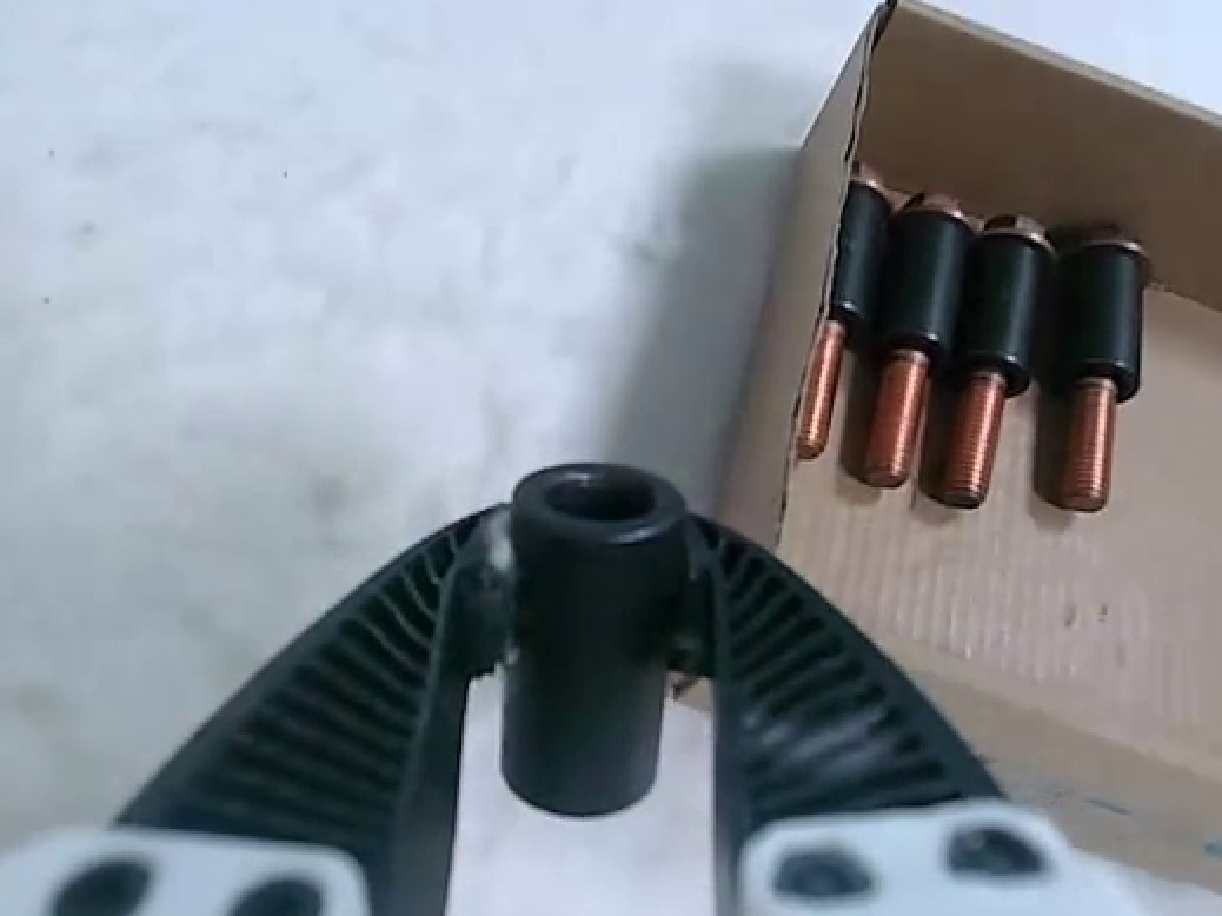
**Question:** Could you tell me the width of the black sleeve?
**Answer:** 1.9 cm

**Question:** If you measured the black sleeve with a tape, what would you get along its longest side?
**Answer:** 4.5 cm

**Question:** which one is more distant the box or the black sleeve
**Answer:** the box

